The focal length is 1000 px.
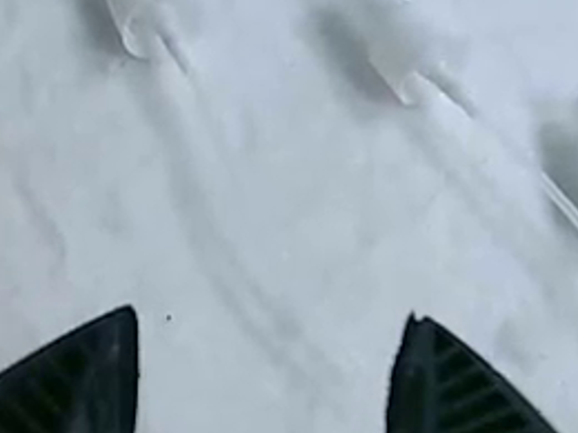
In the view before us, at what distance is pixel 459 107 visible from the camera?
27.8 cm

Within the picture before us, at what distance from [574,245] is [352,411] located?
0.078 metres

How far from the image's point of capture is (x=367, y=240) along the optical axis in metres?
0.247

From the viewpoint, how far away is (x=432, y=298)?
24.1 cm

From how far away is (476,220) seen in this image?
0.257 meters

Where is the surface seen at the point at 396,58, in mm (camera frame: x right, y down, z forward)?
(28, -42, 267)

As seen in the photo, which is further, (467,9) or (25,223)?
(467,9)

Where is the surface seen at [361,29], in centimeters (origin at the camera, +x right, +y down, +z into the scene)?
(2.0, -5.1, 27.7)

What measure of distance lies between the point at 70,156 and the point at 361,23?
3.53 inches

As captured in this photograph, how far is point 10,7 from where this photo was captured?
0.870 ft

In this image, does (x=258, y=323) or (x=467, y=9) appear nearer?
(x=258, y=323)

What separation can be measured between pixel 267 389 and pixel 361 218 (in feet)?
0.176

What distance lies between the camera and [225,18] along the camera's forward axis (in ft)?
0.916

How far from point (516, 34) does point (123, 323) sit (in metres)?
0.200

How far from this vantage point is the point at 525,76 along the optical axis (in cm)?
29.0

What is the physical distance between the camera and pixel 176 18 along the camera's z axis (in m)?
0.270

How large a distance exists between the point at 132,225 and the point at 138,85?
44mm

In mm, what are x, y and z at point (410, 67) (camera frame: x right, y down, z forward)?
(32, -39, 266)

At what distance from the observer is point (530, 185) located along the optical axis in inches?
10.53

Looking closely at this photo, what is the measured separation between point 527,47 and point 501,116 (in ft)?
0.099
